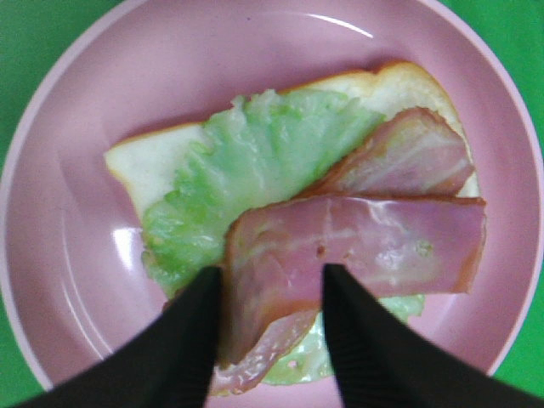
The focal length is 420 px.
Q: The bread slice near (144, 161) — how far ahead of the fingertips along the approach axis?
A: about 4.4 cm
Q: In the wrist camera image, what side-to-side and up-down translation aligns the tool tip with the bread slice near (144, 161)?
A: left by 4.5 cm, up by 2.7 cm
